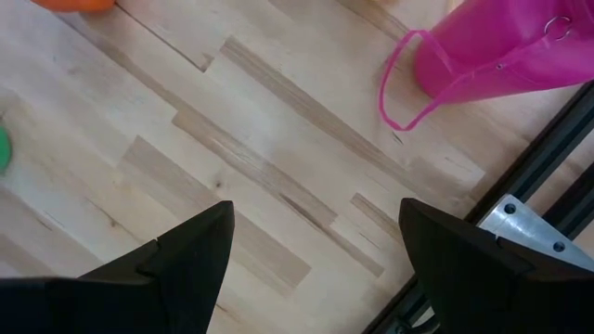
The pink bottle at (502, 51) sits 15 centimetres from the camera.
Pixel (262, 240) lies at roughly 30 centimetres from the camera.
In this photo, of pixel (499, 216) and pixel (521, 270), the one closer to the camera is pixel (521, 270).
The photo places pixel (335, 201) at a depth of 29 centimetres.
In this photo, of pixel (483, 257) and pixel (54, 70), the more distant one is pixel (54, 70).
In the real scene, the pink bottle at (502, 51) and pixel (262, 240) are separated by 24 centimetres, point to point.
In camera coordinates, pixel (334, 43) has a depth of 27 centimetres.
